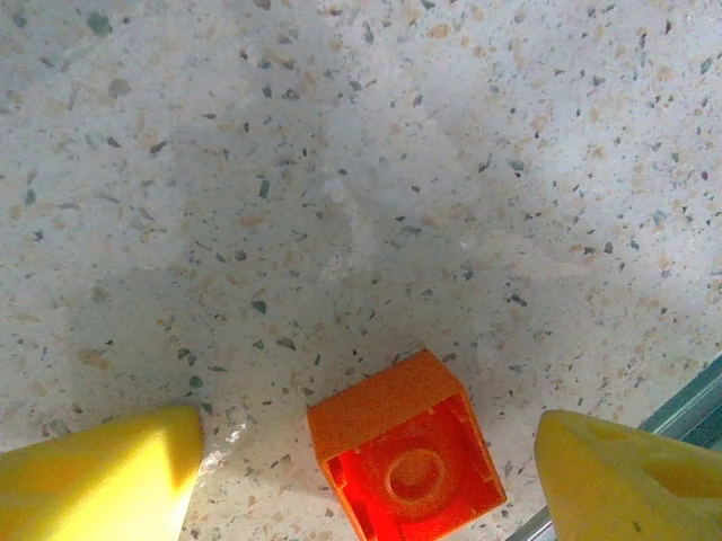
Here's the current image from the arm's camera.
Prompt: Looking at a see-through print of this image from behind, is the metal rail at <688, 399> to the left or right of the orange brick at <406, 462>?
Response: Left.

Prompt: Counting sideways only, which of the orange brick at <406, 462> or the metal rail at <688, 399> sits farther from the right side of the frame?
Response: The orange brick.

